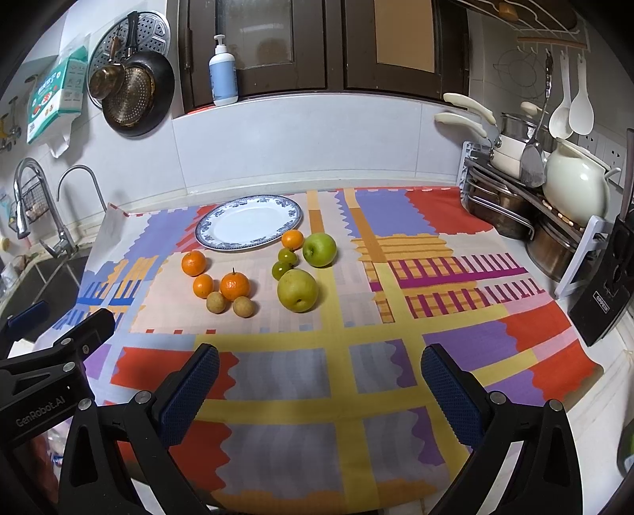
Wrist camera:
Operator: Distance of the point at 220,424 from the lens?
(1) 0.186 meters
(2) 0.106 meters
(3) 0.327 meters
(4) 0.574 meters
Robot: 1
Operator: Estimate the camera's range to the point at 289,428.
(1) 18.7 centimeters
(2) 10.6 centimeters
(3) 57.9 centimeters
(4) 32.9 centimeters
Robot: 1
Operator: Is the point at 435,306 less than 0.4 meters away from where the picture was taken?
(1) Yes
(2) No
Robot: 1
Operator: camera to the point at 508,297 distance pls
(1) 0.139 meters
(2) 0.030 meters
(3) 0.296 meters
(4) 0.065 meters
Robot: 3
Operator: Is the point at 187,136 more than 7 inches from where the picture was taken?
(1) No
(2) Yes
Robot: 2
